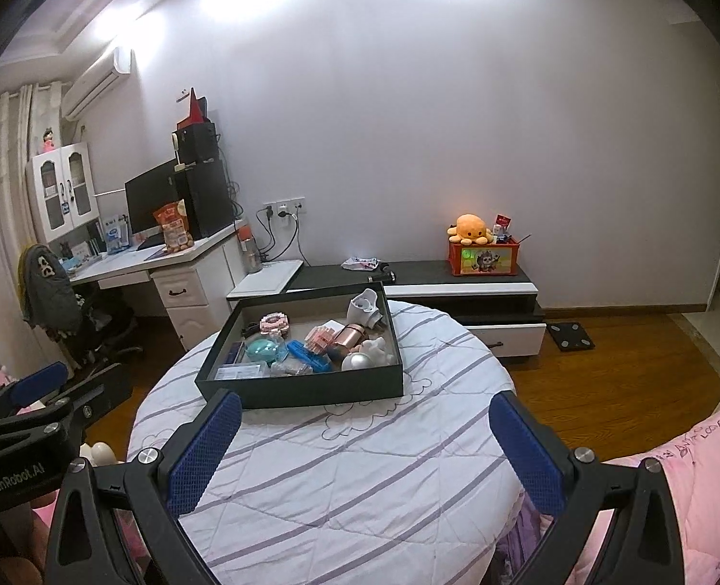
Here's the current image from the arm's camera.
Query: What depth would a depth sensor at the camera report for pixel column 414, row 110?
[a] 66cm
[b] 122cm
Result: [b]
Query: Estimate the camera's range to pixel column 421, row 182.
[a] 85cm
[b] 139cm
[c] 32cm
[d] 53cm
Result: [b]
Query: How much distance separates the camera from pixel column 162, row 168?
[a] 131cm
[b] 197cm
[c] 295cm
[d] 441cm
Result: [a]
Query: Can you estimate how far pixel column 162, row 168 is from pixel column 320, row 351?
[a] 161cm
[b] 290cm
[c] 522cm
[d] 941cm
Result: [a]
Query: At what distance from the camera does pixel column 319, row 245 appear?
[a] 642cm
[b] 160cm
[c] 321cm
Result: [b]
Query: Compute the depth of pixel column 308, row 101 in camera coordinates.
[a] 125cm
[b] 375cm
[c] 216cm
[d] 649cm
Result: [a]
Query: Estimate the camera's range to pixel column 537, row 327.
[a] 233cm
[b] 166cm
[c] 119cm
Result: [c]
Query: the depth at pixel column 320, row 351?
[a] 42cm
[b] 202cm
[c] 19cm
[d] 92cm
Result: [a]
